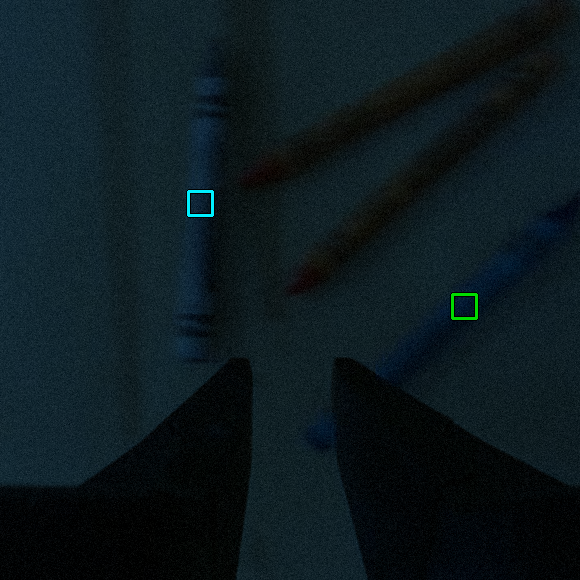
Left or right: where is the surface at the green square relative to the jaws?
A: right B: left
A: right
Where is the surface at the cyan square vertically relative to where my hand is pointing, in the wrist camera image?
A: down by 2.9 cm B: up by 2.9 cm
B: up by 2.9 cm
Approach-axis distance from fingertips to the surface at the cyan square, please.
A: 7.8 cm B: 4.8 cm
B: 4.8 cm
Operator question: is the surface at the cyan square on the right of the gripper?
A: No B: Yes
A: No
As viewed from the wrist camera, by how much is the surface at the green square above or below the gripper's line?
Up by 0.8 cm.
